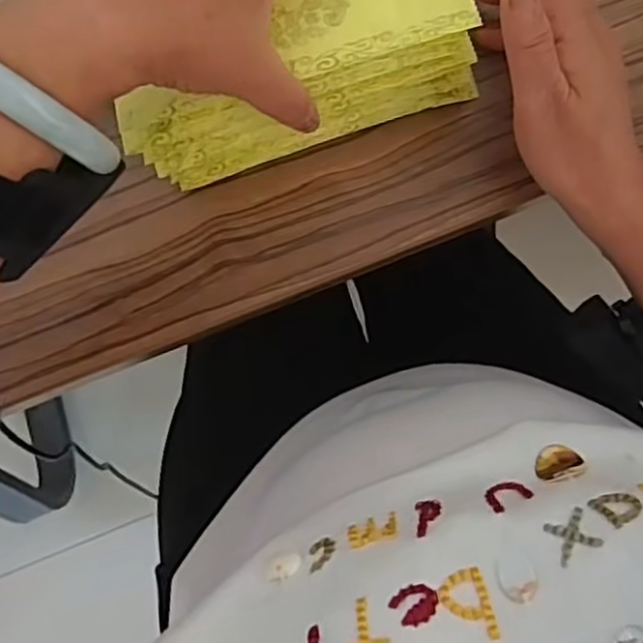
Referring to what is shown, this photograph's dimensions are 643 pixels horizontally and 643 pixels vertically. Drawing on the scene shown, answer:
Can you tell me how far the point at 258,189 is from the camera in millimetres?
379

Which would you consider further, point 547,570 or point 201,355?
point 201,355

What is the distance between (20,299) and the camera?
0.384 meters

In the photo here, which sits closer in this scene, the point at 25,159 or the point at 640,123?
the point at 25,159

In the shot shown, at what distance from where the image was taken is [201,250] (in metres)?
0.377

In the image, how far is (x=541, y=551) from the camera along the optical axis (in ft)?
0.803

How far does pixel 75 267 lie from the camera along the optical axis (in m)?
0.385

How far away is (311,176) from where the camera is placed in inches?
14.73

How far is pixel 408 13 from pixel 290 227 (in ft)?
0.431

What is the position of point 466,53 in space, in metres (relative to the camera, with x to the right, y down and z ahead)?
(0.074, -0.137, 0.325)

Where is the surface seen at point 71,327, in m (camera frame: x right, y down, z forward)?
(-0.130, -0.001, 0.379)

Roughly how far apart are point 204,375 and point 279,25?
0.354 m

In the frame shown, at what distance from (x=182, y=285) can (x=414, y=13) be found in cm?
18.7

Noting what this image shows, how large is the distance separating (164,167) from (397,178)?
0.404 feet

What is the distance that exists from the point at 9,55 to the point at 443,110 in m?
0.233

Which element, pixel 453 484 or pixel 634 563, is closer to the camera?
pixel 634 563

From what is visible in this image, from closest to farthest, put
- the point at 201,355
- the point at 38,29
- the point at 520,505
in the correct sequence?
the point at 38,29 < the point at 520,505 < the point at 201,355

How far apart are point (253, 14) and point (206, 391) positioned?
38.3cm

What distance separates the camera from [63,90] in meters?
0.225

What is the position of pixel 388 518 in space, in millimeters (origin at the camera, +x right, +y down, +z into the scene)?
(27, 74, 282)

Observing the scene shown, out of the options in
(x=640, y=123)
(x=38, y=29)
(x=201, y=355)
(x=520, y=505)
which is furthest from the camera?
(x=201, y=355)

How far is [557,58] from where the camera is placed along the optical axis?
289 mm

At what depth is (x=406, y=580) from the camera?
25.0 centimetres
